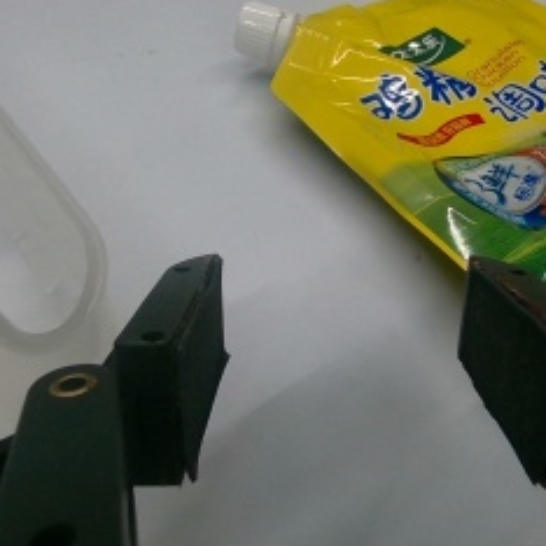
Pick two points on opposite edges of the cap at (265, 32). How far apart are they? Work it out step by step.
True size ≈ 2.0 cm
Opposite edges: (239, 20), (288, 43)
Apparent size = √((288 − 239)² + (43 − 20)²) = 54 px
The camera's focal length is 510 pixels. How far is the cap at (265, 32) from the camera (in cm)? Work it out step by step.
Distance from the camera = focal length × true size ÷ apparent size = 510 × 2.0 ÷ 54 = 18.9 cm
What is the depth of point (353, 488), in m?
0.105
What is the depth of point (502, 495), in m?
0.103
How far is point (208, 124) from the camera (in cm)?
18.5
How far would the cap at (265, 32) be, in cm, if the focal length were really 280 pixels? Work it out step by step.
Distance from the camera = focal length × true size ÷ apparent size = 280 × 2.0 ÷ 54 = 10.4 cm
